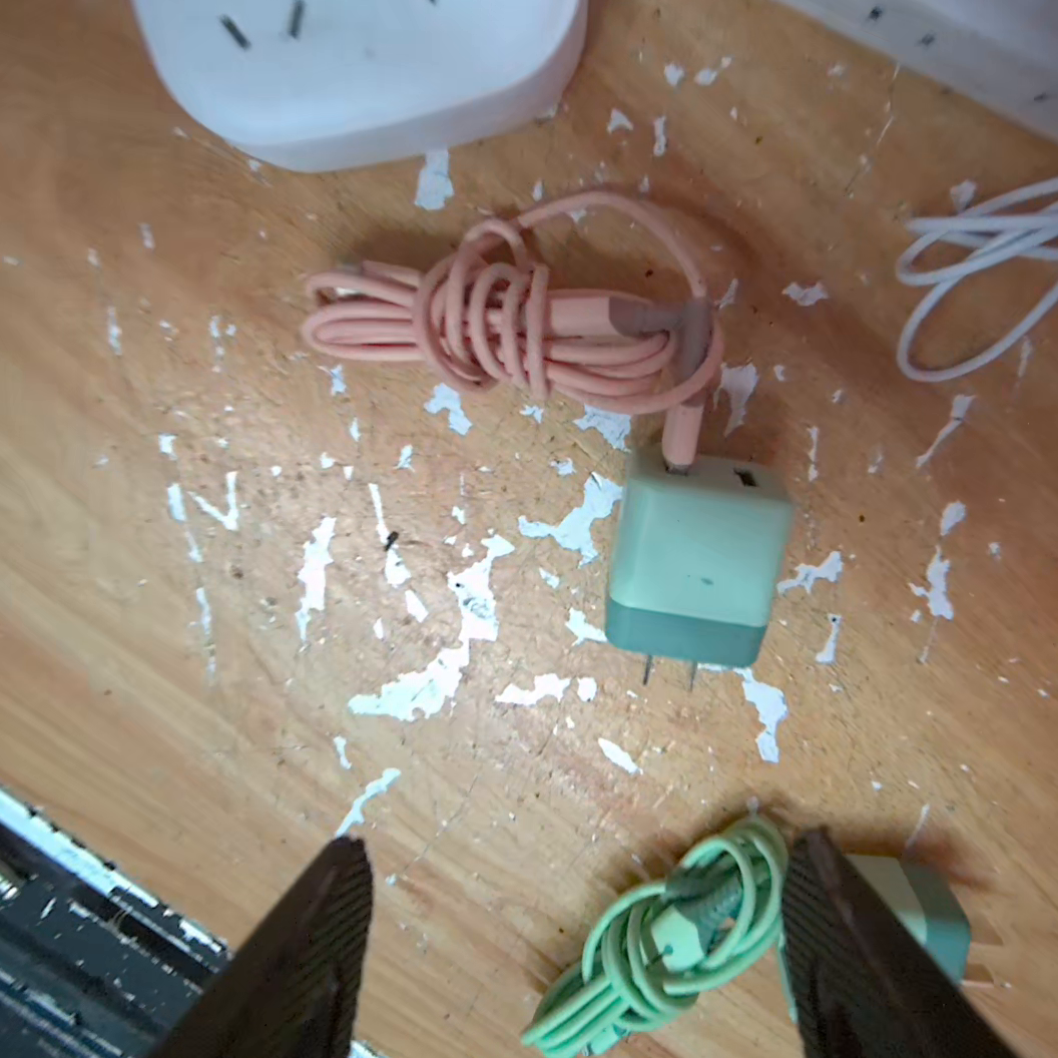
Query: If the frame were rotated by one half-turn, where would the small white square socket block near (337, 66) sit relative to the mint-green cube-shaped charger plug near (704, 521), right or left?
Result: Right.
Query: Which way should I push the small white square socket block near (337, 66) to get it closer to the mint-green cube-shaped charger plug: left or right, from the camera's view?
Result: Right.
Query: Measuring distance in pixels from the image's bottom edge, which of the small white square socket block near (337, 66) or the mint-green cube-shaped charger plug is closer?
Result: The mint-green cube-shaped charger plug.
